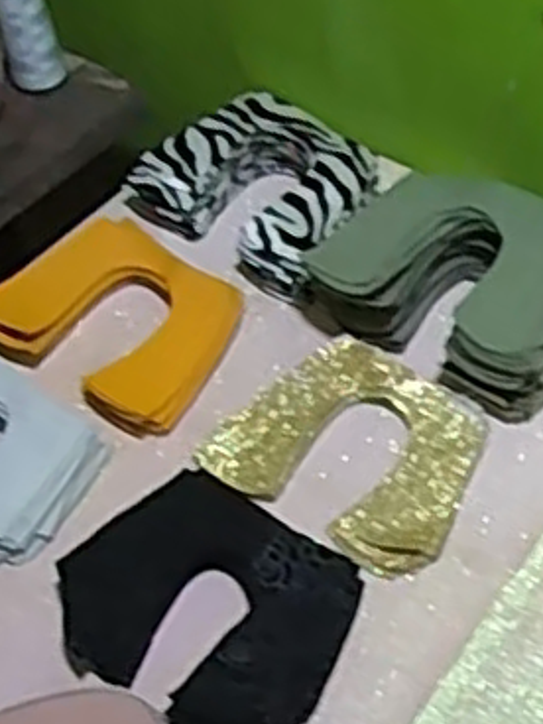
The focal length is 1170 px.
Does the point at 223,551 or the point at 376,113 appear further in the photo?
the point at 376,113

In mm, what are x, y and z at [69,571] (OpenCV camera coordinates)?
(-115, 121, 682)

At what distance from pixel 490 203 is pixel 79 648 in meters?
0.384

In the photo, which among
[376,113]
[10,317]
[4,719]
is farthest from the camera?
[376,113]

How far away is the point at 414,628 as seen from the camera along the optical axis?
0.658m

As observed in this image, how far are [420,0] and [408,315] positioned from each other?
0.221 metres

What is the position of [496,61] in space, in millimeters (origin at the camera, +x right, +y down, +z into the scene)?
(155, -207, 798)

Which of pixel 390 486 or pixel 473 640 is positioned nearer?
pixel 473 640

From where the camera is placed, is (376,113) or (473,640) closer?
(473,640)

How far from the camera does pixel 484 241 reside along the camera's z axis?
79.8 cm

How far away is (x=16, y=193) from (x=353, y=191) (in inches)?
11.33

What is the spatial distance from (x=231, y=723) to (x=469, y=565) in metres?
0.167

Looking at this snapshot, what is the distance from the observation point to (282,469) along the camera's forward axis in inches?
29.19

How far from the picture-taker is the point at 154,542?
27.38 inches

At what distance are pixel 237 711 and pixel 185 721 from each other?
0.089 ft

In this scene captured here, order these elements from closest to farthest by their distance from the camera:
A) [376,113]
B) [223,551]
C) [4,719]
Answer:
1. [4,719]
2. [223,551]
3. [376,113]

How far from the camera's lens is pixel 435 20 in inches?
32.20

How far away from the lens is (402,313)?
0.803m

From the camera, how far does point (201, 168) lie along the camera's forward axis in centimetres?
86.9

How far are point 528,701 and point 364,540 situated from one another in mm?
132

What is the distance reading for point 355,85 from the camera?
913 mm

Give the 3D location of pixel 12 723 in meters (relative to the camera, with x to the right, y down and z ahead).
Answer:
(-0.136, 0.191, 0.629)

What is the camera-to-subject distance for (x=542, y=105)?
2.593 feet
